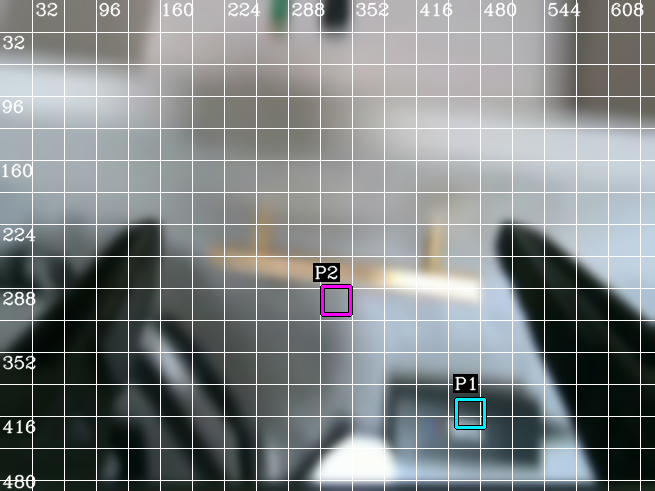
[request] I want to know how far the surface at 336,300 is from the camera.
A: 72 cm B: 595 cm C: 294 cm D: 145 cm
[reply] A
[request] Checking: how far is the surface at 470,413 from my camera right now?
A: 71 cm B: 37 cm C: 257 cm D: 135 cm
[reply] A
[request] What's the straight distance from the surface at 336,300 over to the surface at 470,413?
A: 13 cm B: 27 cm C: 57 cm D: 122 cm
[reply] B
